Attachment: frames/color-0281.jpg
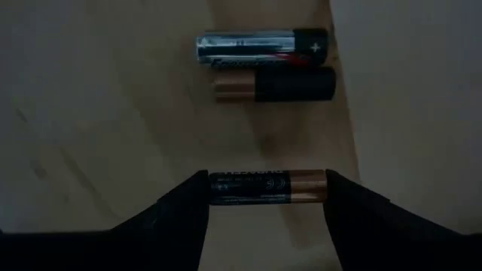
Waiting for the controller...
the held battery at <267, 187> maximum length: 4.4 centimetres.
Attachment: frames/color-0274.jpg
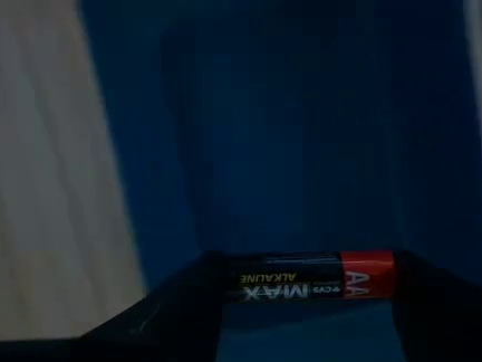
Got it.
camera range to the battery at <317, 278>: 9.5 centimetres.
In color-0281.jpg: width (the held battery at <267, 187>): 1.2 centimetres.
